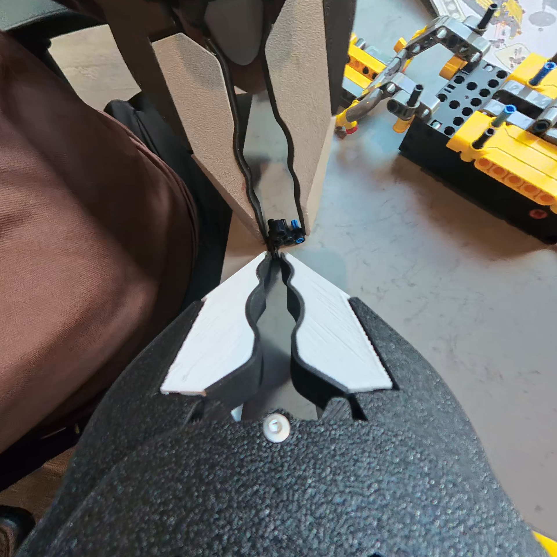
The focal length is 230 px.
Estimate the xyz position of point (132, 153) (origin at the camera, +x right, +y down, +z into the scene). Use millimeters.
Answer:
(-136, -116, 217)

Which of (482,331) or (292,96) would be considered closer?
(292,96)

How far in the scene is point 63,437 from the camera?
0.984 ft

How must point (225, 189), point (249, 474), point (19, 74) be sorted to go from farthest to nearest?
point (19, 74) → point (225, 189) → point (249, 474)

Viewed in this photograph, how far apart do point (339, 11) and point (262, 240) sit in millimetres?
105

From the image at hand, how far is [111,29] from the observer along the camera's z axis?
90mm

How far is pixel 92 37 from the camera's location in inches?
47.63

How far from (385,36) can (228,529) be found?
28.7cm

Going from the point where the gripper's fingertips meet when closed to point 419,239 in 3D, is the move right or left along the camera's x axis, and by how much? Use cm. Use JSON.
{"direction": "right", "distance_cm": 8.8}

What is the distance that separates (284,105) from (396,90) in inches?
2.92

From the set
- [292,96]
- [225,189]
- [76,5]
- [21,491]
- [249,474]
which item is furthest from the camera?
[21,491]

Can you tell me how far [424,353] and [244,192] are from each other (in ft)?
0.442

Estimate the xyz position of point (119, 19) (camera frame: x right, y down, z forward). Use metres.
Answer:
(-0.060, -0.099, 0.089)

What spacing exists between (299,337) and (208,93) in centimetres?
11.1

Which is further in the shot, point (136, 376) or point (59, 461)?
point (59, 461)

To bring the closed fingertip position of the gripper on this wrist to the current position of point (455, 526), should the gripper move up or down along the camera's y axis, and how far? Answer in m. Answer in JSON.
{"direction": "down", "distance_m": 0.055}

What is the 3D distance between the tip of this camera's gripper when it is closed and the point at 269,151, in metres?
0.084

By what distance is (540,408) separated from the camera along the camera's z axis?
0.119 metres

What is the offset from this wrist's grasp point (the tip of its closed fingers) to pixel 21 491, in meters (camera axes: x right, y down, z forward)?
(-0.858, 0.726, 0.627)

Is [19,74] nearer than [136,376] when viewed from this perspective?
No

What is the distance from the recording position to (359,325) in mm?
84

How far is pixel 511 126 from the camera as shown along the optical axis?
0.387 ft

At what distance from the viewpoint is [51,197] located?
151mm

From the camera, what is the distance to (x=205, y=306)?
0.302ft

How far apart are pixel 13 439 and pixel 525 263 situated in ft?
1.107

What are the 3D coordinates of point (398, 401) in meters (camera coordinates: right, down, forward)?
(0.031, 0.032, 0.061)

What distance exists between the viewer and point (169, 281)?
24.7 centimetres
